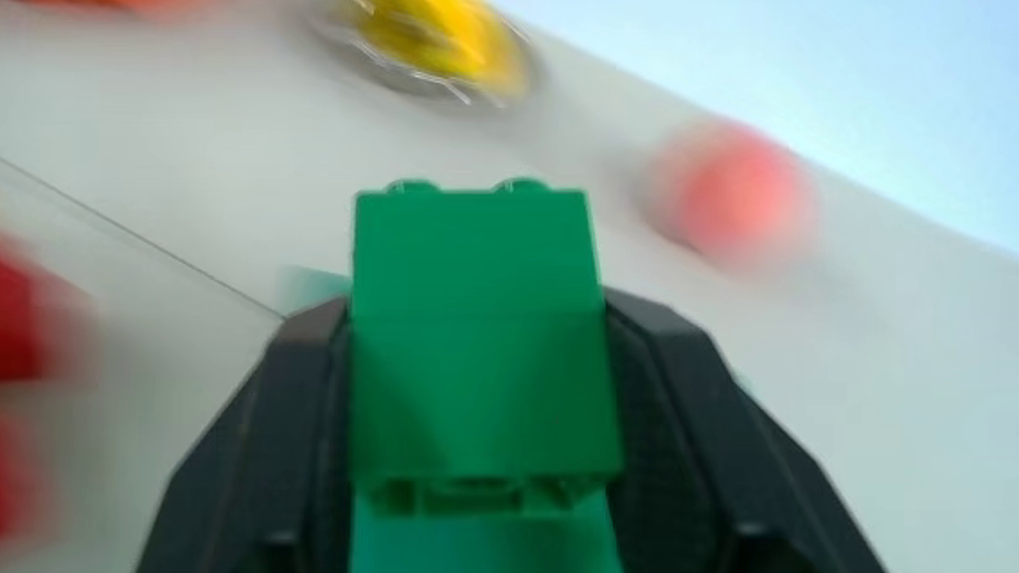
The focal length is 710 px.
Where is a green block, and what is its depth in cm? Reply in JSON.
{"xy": [482, 378], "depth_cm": 8.2}
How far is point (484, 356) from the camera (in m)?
0.083
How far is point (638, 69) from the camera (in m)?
0.567
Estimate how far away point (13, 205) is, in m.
0.299
